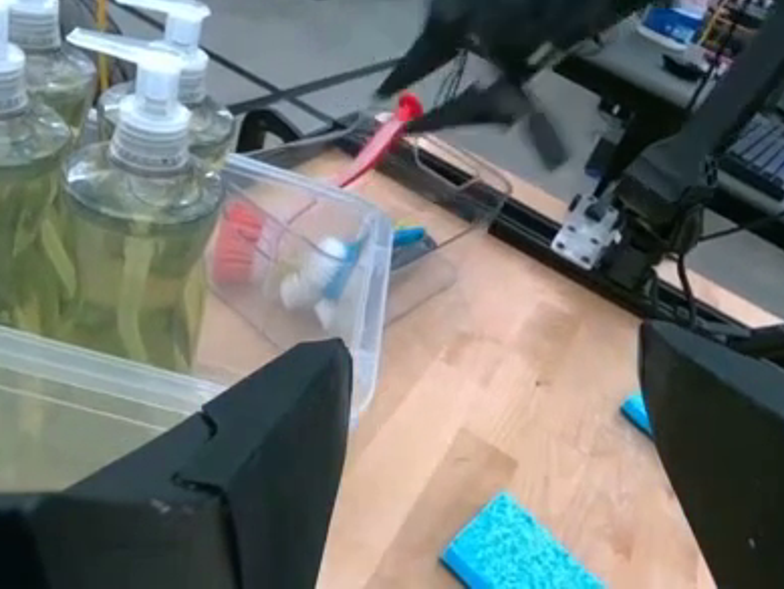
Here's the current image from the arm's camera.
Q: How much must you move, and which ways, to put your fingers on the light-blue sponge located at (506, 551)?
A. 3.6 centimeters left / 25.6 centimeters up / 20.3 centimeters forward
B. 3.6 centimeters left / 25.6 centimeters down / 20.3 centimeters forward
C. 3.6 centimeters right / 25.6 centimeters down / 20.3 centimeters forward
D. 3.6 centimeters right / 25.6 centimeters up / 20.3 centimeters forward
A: C
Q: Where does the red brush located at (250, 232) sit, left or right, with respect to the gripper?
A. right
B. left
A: B
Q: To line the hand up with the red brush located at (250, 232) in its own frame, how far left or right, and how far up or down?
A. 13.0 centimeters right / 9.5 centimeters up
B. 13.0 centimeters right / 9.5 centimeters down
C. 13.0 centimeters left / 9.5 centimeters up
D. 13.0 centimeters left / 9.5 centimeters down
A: D
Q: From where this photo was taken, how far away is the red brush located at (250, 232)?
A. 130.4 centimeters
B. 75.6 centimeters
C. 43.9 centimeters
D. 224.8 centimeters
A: C
